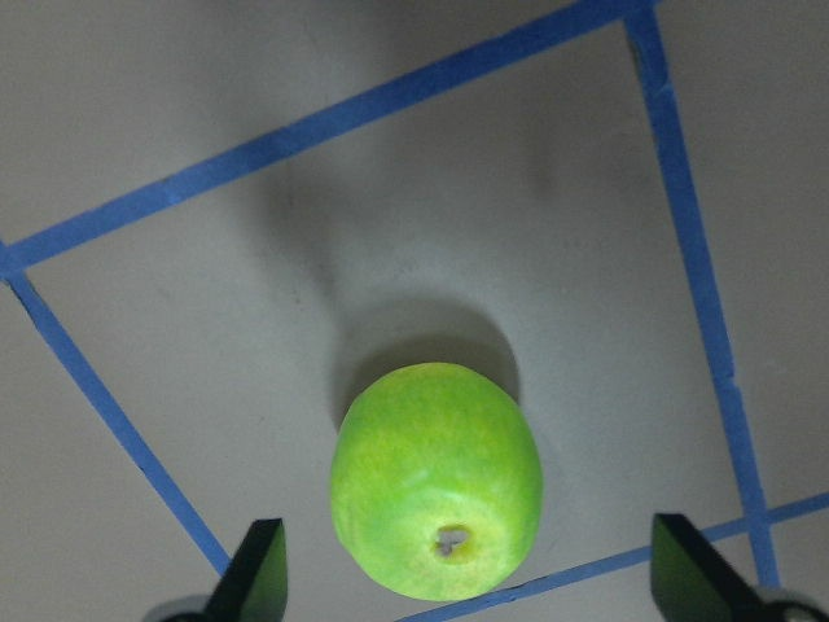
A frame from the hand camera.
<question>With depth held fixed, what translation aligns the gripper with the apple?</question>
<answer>Left 0.7 centimetres, up 0.4 centimetres</answer>
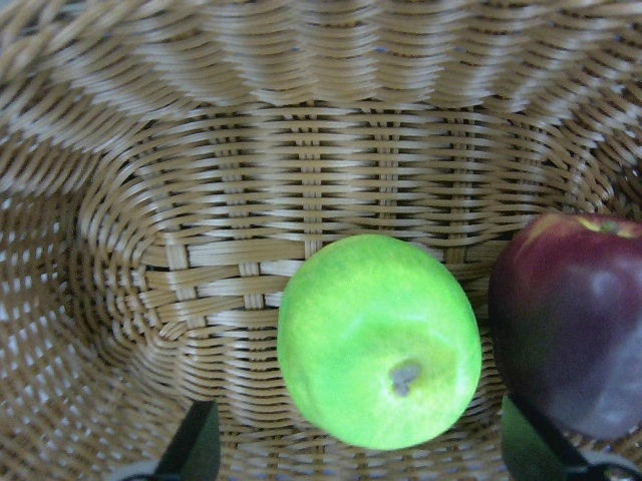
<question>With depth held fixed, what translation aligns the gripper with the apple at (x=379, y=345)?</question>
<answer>Right 0.7 centimetres, up 2.4 centimetres</answer>
